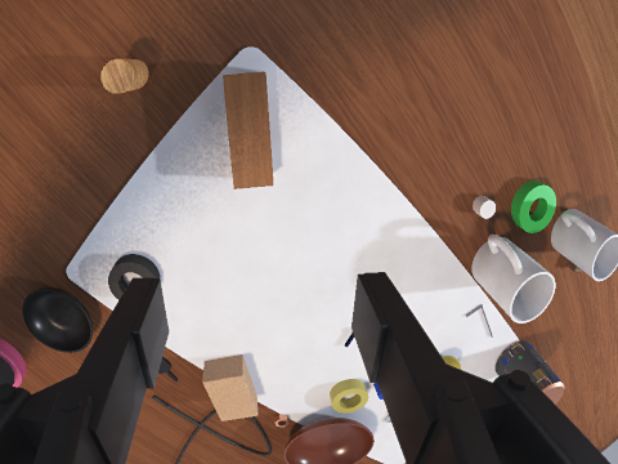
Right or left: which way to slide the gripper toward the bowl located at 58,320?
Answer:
left
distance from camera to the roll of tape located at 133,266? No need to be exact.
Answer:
0.40 m
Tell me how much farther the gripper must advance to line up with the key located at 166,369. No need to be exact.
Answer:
0.28 m
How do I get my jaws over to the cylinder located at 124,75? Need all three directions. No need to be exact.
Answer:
0.11 m left, then 0.07 m up, then 0.23 m forward
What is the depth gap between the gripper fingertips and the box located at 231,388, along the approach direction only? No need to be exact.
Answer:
0.24 m
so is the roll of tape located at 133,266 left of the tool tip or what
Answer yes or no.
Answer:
yes
